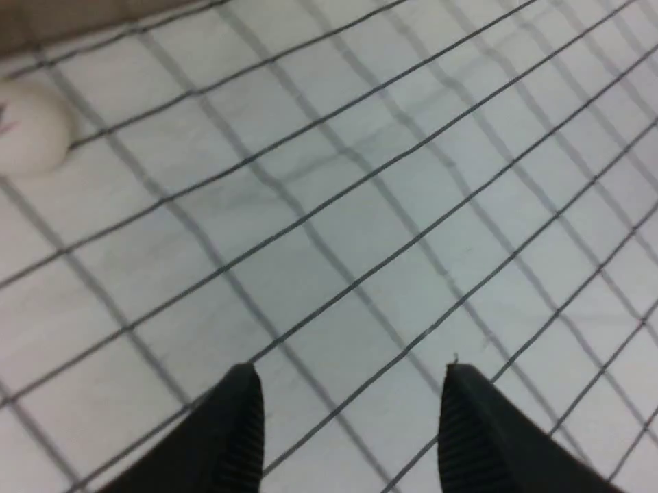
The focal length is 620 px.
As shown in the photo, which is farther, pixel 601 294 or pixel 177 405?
pixel 601 294

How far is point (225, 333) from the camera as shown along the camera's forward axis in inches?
10.33

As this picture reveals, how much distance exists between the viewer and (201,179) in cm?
28.2

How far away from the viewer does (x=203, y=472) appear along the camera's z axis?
0.077m

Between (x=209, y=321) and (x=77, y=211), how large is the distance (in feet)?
0.228

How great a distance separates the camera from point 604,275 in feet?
1.229

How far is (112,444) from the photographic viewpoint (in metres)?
0.231

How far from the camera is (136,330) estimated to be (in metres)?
0.248

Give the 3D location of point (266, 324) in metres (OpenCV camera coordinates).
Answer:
(-0.027, 0.034, 0.271)

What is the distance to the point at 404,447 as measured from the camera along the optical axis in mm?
276

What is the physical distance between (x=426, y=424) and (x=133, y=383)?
0.132m

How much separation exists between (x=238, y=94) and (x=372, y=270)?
111 millimetres

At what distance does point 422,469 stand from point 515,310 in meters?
0.105

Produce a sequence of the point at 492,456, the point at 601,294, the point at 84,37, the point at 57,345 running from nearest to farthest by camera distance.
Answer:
the point at 492,456, the point at 57,345, the point at 84,37, the point at 601,294

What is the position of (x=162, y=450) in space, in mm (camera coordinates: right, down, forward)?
(-22, 27, 83)

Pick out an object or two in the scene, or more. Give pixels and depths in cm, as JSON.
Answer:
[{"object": "loose ball", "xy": [11, 126], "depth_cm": 22.1}]

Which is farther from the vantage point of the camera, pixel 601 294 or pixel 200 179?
pixel 601 294

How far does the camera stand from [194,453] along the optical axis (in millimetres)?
82
